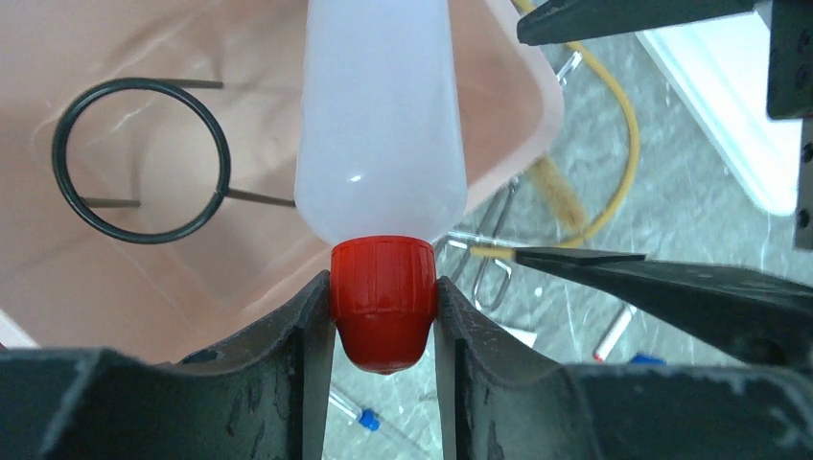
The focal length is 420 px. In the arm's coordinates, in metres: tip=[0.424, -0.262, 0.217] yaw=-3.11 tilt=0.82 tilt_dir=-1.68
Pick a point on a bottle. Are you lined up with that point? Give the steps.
Bottle: pixel (380, 195)
Where the gripper would land, going straight down: (388, 281)
Gap right in the picture: about -0.005 m
Gap up in the picture: about 0.030 m
Picture right, in the arm's axes = (cos(yaw), sin(yaw)) = (cos(-3.11), sin(-3.11)) = (-1.000, -0.032)
Picture up, in the arm's axes = (-sin(yaw), cos(yaw)) = (0.032, -1.000)
Move = gap right * picture right + gap up * picture up = -0.005 * (-1.000, -0.032) + 0.030 * (0.032, -1.000) = (0.006, -0.030) m
New position = tip + move = (0.424, -0.262) + (0.006, -0.030) = (0.430, -0.292) m
Length of the move = sqrt(0.006^2 + (-0.030)^2) = 0.031 m
Lined up (within 0.02 m)? 0.031 >= 0.02, so no
